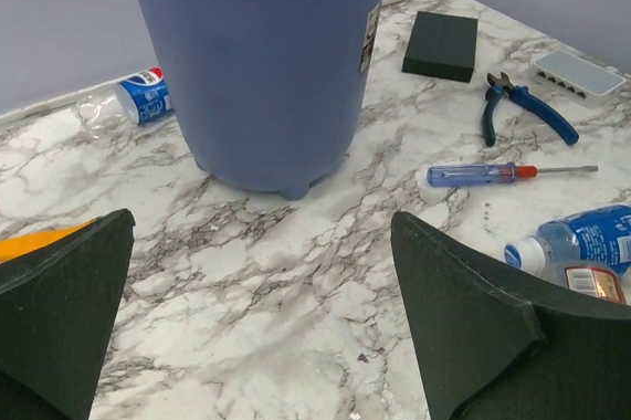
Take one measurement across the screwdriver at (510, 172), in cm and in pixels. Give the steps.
True size ≈ 19.7 cm
Endpoints: (427, 177), (598, 168)
Size in the image = √((598 − 427)² + (177 − 168)²) = 171 px
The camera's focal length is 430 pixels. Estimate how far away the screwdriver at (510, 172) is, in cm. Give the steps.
Depth = focal length × true size / size in the image = 430 × 19.7 / 171 = 49.5 cm
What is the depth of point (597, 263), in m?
0.36
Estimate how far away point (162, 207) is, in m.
0.48
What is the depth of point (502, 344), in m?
0.08
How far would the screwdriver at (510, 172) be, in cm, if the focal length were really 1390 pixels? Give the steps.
Depth = focal length × true size / size in the image = 1390 × 19.7 / 171 = 160.1 cm
